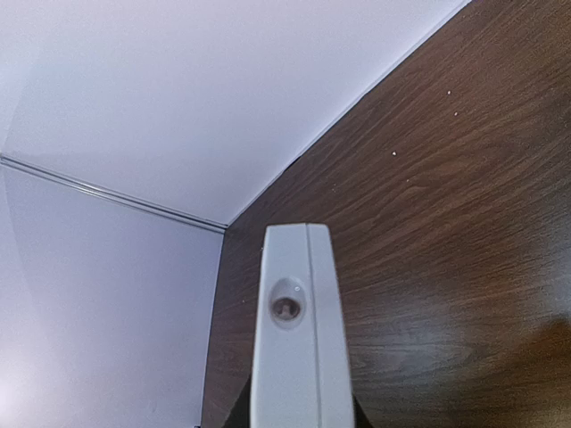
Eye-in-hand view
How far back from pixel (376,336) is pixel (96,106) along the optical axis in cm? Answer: 26.6 centimeters.
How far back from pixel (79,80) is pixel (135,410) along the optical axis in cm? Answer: 19.7 centimeters.
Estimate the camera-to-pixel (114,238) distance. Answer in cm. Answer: 90.4 centimeters.
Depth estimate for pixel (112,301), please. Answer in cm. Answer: 82.4 centimeters.
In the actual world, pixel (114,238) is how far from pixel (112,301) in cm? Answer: 21.4 centimeters.
